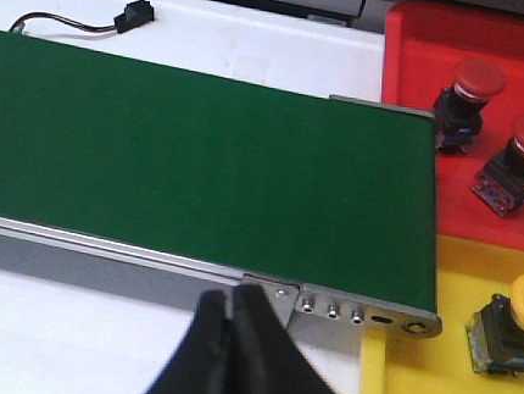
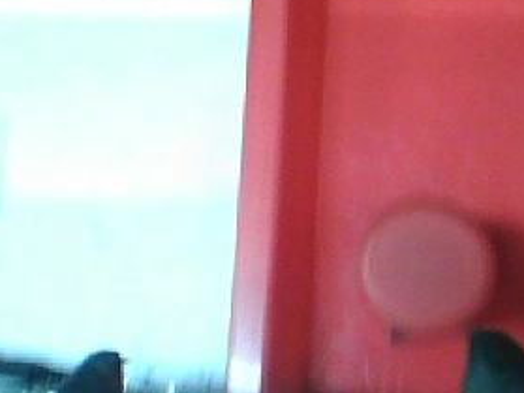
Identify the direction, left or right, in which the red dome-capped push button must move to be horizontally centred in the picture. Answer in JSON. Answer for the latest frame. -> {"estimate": "left"}
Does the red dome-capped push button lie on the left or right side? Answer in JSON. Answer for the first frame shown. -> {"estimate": "right"}
